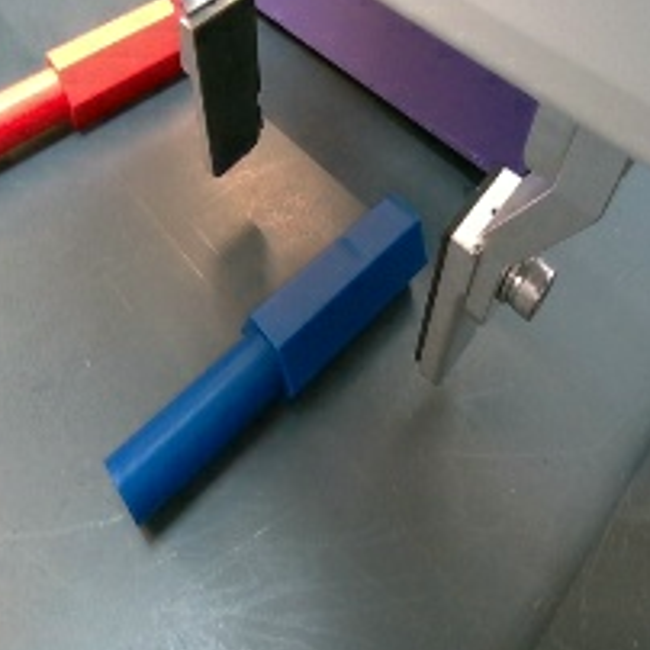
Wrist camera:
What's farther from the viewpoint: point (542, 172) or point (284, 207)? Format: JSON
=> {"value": "point (284, 207)"}
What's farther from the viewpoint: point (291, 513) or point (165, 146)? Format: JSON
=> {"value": "point (165, 146)"}
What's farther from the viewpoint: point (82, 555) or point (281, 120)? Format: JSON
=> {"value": "point (281, 120)"}
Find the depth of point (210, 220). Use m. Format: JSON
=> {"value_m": 0.176}
